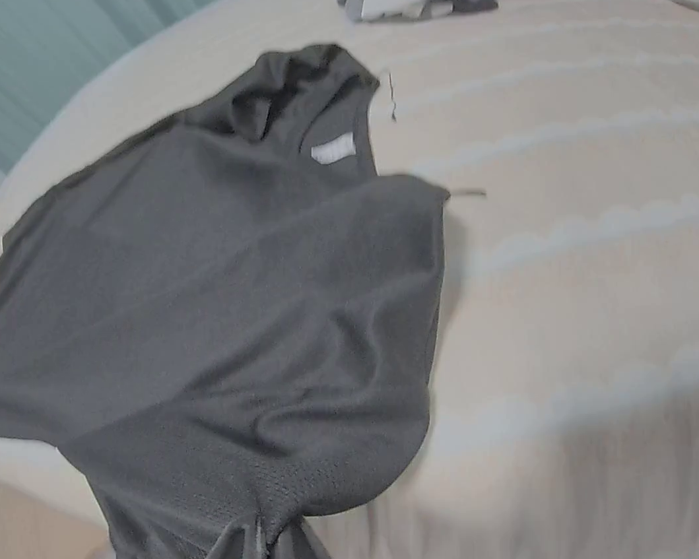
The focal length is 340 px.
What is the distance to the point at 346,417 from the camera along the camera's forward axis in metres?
0.121

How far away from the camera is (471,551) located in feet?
0.351

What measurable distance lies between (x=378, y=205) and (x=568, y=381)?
4.40 inches

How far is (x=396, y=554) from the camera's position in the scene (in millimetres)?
112

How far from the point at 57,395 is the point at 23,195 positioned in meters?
0.695

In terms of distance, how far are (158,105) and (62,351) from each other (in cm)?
42.3

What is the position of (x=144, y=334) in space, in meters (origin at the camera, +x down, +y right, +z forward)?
(0.031, -0.124, 0.181)

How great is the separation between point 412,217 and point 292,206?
8.2 cm

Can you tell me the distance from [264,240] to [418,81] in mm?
196

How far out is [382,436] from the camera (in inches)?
4.65

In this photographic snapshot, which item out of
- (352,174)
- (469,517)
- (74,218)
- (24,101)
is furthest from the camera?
(24,101)

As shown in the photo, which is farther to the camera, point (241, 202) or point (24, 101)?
point (24, 101)

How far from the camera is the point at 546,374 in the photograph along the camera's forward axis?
13.2 cm

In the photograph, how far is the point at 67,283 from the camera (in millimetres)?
249

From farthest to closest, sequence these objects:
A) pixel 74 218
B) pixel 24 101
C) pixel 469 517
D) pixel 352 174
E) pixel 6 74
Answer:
pixel 24 101, pixel 6 74, pixel 74 218, pixel 352 174, pixel 469 517

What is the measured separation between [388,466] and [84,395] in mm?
190

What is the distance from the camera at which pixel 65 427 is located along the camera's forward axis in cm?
15.6

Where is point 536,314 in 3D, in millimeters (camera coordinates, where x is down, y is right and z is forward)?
(13, 83, 147)

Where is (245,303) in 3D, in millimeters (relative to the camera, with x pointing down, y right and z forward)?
(12, -52, 169)

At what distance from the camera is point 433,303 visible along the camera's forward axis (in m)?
0.147

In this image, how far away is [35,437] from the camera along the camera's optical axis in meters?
0.164

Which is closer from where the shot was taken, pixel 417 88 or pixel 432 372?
pixel 432 372

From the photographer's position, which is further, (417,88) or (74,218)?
(74,218)
